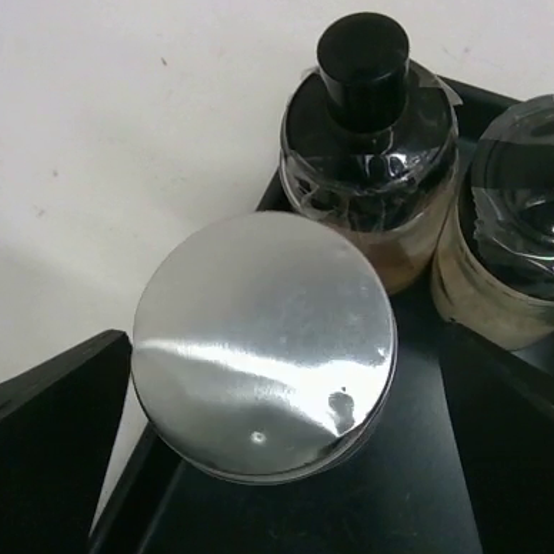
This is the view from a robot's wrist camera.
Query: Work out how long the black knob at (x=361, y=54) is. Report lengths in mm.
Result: 32
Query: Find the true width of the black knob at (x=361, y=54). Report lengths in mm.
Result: 22
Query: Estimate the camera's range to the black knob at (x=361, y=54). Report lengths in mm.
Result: 147
